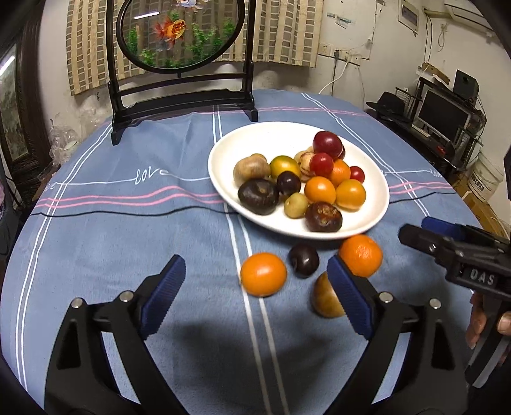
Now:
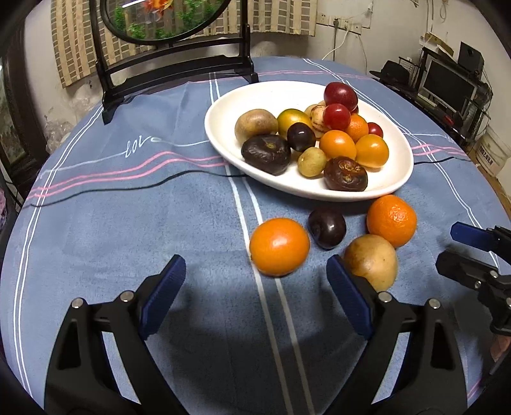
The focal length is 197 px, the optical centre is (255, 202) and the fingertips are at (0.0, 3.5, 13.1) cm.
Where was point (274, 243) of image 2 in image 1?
[258, 271]
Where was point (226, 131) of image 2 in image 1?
[225, 171]
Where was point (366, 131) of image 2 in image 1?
[348, 175]
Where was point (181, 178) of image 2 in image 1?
[186, 212]
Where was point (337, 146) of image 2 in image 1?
[319, 192]
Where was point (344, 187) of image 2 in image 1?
[320, 229]
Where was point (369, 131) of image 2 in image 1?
[351, 174]
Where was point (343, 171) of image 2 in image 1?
[321, 215]
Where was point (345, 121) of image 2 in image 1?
[328, 168]
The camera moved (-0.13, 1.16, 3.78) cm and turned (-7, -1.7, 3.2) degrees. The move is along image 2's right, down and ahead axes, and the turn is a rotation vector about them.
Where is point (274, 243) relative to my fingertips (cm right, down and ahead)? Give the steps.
Same point in image 1: (258, 271)
Lens distortion: small
Without the rotation = (258, 271) rotated by (7, 1.7, -3.2) degrees = (267, 245)
Parallax in x = 267 - 274 = -7 px, too small to triangulate
Depth ≈ 11.2 cm
Right of the camera = (x - centre x) × depth / focal length = (274 - 255) × 11.2 / 197 = 1.1 cm
Down from the camera = (y - centre y) × depth / focal length = (243 - 202) × 11.2 / 197 = 2.3 cm
Offset = (right, down, depth) - fingertips = (1.1, 2.3, 11.2) - (0.0, 3.5, 13.1) = (1.1, -1.2, -1.9) cm
Would the fingertips close on that exact spot? maybe
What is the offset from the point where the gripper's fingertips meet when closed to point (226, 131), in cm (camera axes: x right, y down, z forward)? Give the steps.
Same point in image 1: (225, 171)
Lens distortion: too large to triangulate
Depth ≈ 21.4 cm
Right of the camera ≈ -3.3 cm
Down from the camera ≈ -8.1 cm
Offset = (right, down, depth) - fingertips = (-3.3, -8.1, 21.4) - (0.0, 3.5, 13.1) = (-3.3, -11.6, 8.3) cm
Would the fingertips close on that exact spot? no
